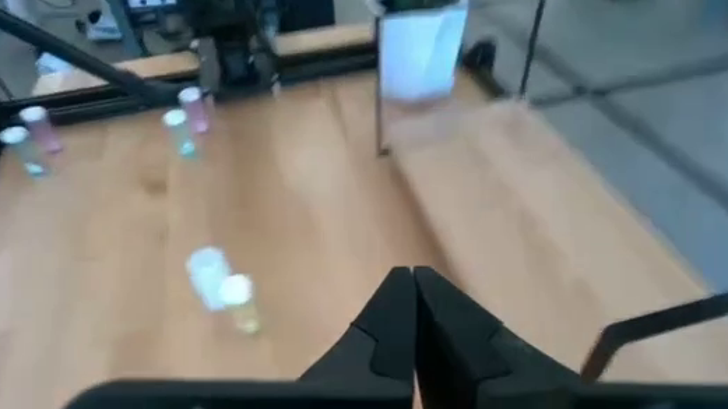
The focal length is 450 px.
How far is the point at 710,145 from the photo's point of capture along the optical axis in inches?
74.03

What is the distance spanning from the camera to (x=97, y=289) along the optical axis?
464mm

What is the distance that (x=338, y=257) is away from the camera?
48.0 centimetres

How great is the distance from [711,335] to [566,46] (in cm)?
254.8

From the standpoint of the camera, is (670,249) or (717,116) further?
(717,116)

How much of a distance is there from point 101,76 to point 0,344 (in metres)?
0.407

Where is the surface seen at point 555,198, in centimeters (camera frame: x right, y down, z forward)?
(19.6, -0.6, 46.1)

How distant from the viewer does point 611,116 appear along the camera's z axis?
2053mm

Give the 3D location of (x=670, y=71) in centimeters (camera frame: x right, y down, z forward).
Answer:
(158.0, -68.5, 231.0)

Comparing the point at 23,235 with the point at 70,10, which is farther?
the point at 70,10

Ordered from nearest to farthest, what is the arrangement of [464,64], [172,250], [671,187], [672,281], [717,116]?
1. [672,281]
2. [172,250]
3. [464,64]
4. [671,187]
5. [717,116]

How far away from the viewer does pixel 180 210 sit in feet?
1.782

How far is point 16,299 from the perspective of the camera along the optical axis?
0.461 metres

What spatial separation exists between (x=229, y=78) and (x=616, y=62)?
2.353m

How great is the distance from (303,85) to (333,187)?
0.846 ft

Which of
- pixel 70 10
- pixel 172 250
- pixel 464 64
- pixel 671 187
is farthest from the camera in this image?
pixel 70 10

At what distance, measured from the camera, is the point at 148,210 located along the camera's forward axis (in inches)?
21.49

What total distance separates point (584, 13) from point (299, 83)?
2.761 metres

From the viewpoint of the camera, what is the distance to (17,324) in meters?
0.439

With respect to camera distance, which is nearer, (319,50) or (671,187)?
(319,50)

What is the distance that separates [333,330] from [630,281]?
266mm

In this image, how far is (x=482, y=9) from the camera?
295.6 cm

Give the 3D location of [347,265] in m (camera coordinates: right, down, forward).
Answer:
(-0.017, 0.064, 0.472)
